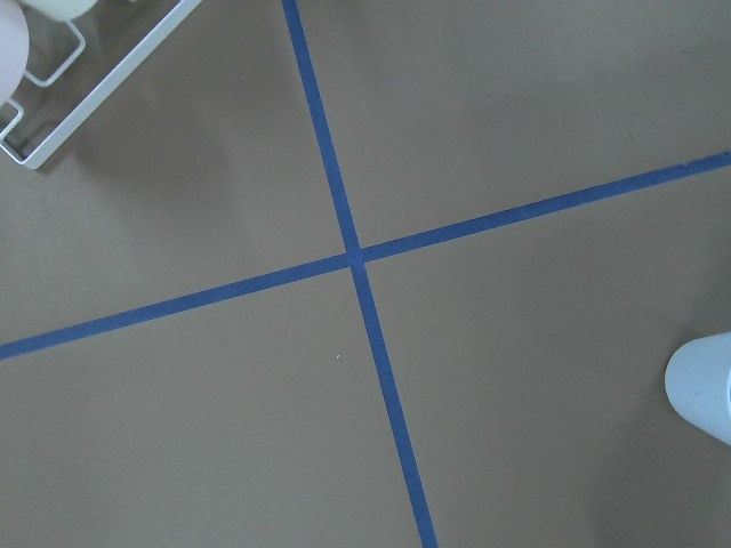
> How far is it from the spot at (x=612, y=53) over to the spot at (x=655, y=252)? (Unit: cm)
I get 14.4 cm.
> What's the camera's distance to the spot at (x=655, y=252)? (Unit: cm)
It's roughly 36.1 cm from the lens.
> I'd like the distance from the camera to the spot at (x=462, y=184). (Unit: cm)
That's 36.9 cm.
